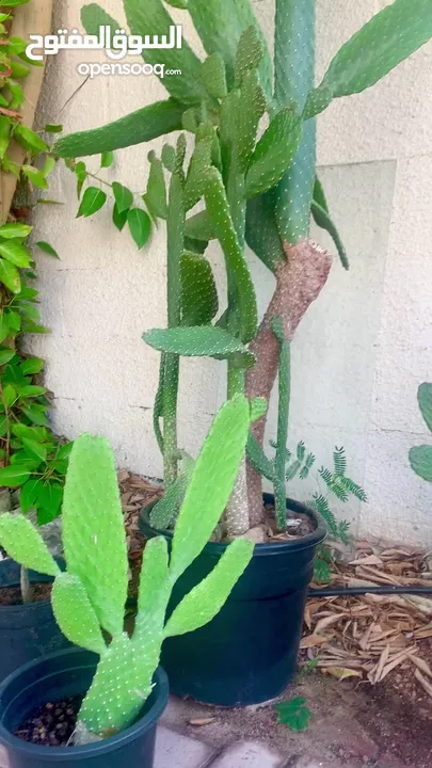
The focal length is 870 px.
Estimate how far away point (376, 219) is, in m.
2.06
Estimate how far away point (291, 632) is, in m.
1.74
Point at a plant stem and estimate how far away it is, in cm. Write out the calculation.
Pixel: (281, 424)
Edges: (278, 317), (281, 528)
Size in pixels = sqrt((281 - 278)**2 + (528 - 317)**2) = 211 px
True size ~ 42.8 cm
Depth = focal length * true size / size in pixels = 870 * 42.8 / 211 = 176.5 cm
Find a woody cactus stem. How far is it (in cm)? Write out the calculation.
Pixel: (174, 314)
Edges: (168, 490), (180, 141)
Size in pixels = sqrt((180 - 168)**2 + (490 - 141)**2) = 349 px
True size ~ 67.9 cm
Depth = focal length * true size / size in pixels = 870 * 67.9 / 349 = 169.3 cm
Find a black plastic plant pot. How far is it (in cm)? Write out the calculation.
Pixel: (244, 622)
Edges: (204, 701), (304, 507)
Size in pixels = sqrt((304 - 204)**2 + (701 - 507)**2) = 218 px
True size ~ 42.5 cm
Depth = focal length * true size / size in pixels = 870 * 42.5 / 218 = 169.6 cm
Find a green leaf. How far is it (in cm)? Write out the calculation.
Pixel: (95, 530)
Edges: (84, 434), (112, 635)
Size in pixels = sqrt((112 - 84)**2 + (635 - 434)**2) = 203 px
True size ~ 30.5 cm
Depth = focal length * true size / size in pixels = 870 * 30.5 / 203 = 130.7 cm
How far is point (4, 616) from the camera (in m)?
1.72
